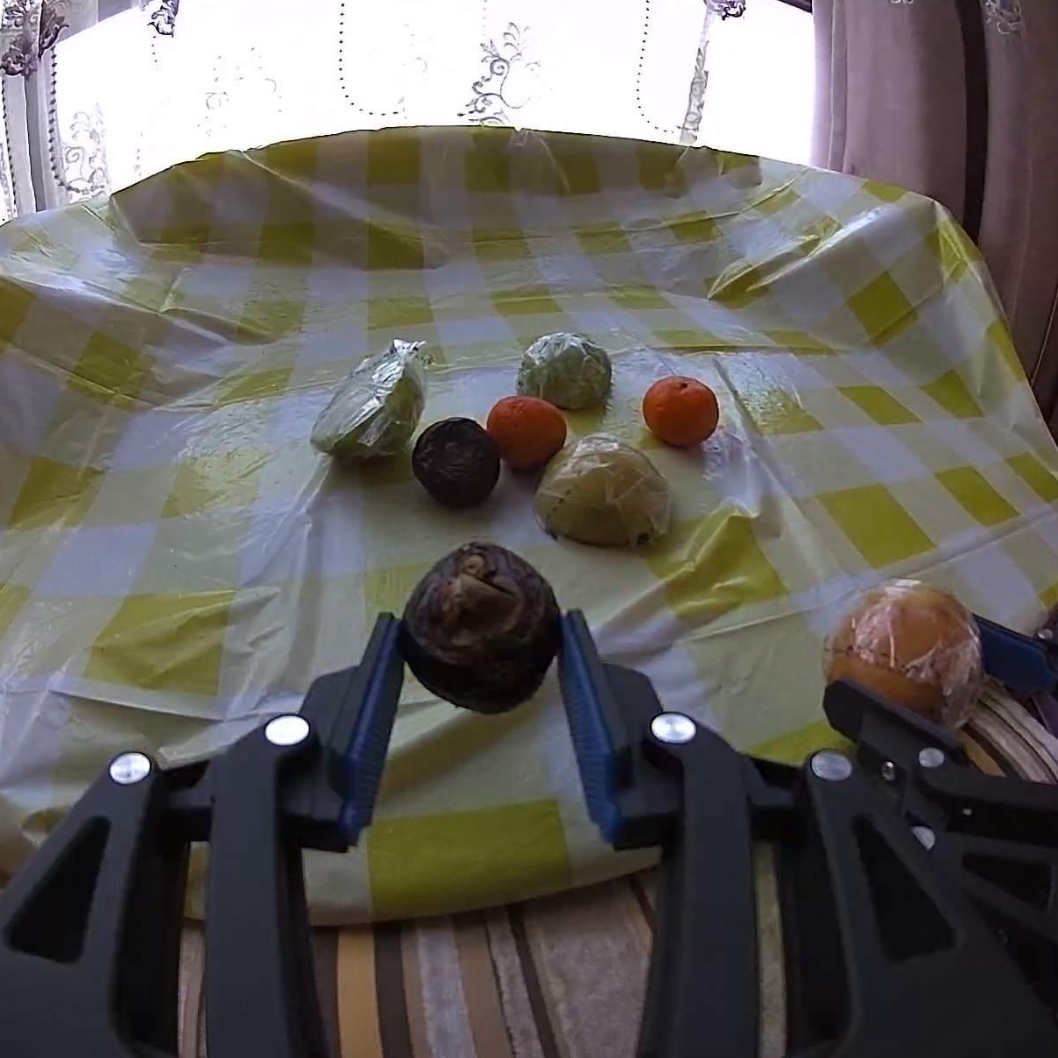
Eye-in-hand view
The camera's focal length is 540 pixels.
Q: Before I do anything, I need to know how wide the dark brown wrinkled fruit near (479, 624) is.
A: about 3.5 centimetres
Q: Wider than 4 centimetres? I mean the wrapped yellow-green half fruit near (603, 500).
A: yes
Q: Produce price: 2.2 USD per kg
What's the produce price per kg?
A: The produce price is 2.2 USD per kg.
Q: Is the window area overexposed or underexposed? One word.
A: overexposed
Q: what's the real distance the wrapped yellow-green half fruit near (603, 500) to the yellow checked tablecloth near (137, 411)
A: about 31.2 centimetres
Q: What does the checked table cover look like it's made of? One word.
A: plastic
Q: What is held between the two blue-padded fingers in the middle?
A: a dark brown round object
